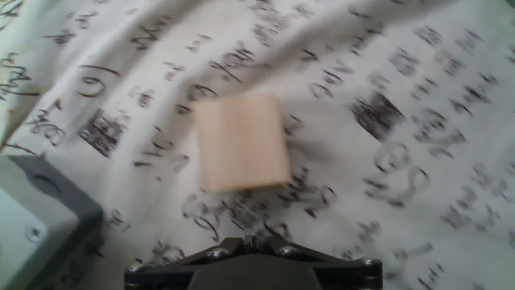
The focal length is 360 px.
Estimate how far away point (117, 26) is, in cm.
30.1
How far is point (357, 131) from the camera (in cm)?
30.0
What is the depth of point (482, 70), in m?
0.304
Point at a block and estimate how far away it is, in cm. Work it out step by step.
Pixel: (242, 137)
Edges: (235, 97), (248, 189)
Span in the image = √((248 − 235)² + (189 − 97)²) = 93 px
True span ≈ 6.2 cm
Depth = focal length × true span / span in the image = 360 × 6.2 / 93 = 24.0 cm
